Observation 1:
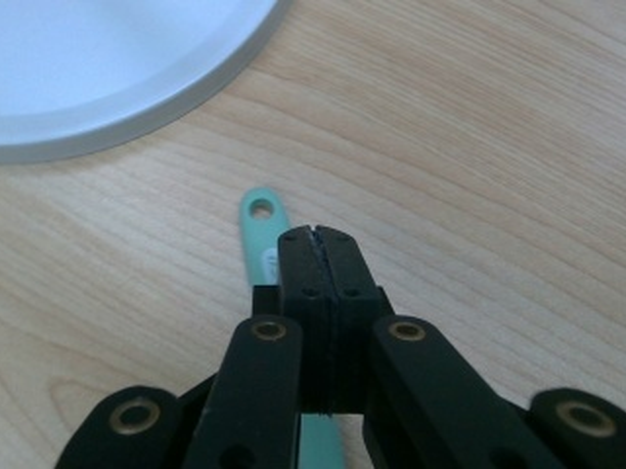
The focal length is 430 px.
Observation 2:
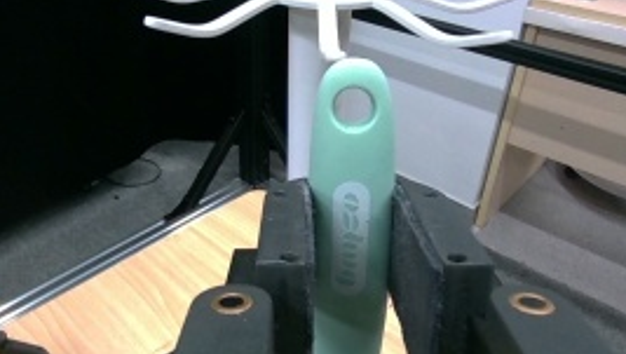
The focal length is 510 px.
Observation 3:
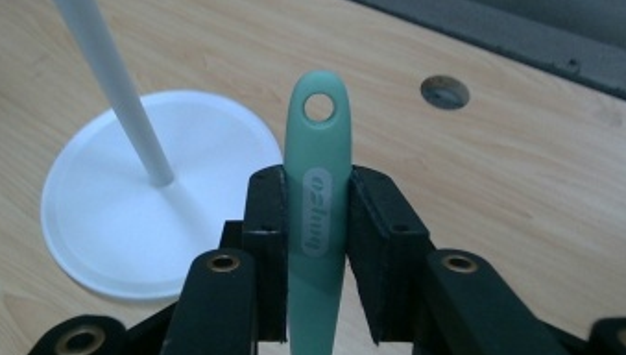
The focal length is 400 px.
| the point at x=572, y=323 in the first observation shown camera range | 138 mm |
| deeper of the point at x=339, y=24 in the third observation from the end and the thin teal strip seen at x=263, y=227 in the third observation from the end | The point at x=339, y=24 in the third observation from the end |
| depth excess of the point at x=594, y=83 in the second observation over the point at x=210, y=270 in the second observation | 343 mm |
